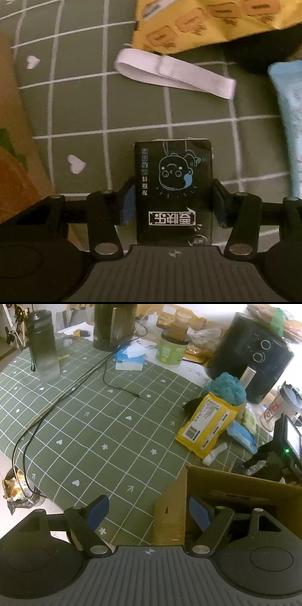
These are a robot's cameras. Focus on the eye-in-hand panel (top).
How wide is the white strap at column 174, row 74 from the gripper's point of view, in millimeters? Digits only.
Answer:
21
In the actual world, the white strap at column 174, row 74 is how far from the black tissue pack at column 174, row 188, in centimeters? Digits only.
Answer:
7.7
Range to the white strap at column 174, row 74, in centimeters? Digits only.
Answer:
15.4
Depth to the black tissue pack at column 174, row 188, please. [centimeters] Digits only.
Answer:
12.3
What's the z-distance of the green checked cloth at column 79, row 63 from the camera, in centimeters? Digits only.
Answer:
16.5
